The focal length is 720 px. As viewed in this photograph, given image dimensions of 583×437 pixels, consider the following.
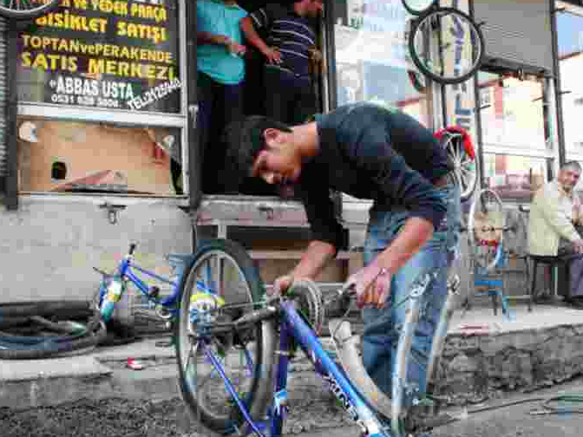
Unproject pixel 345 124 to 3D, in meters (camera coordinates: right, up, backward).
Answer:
(0.21, 0.37, -2.86)

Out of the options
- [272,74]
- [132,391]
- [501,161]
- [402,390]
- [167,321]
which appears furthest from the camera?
[501,161]

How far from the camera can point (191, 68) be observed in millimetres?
6293

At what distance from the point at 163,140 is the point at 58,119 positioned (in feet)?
2.93

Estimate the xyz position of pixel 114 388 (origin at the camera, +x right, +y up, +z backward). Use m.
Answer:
(-0.95, -0.91, -3.90)

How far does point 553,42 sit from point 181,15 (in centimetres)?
531

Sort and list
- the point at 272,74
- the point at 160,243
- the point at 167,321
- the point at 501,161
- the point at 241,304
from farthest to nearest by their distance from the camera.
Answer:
the point at 501,161, the point at 272,74, the point at 160,243, the point at 167,321, the point at 241,304

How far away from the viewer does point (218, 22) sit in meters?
6.97

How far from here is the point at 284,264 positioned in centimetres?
667

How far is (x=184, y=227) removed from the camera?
6.08 meters

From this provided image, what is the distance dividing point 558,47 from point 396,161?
25.9 feet

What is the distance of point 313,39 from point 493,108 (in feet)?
9.03

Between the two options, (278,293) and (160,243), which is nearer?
(278,293)

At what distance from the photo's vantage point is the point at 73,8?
5.89 metres

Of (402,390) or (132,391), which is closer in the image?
(402,390)

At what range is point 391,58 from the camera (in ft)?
26.5

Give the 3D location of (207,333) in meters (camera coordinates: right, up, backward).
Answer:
(-0.37, -0.51, -3.22)

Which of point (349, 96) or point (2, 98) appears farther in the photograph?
point (349, 96)

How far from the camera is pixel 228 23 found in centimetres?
707

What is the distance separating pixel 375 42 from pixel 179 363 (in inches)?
212

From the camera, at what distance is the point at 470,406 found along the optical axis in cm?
506

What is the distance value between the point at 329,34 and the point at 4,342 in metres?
4.38

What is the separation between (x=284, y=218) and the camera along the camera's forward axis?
643 centimetres
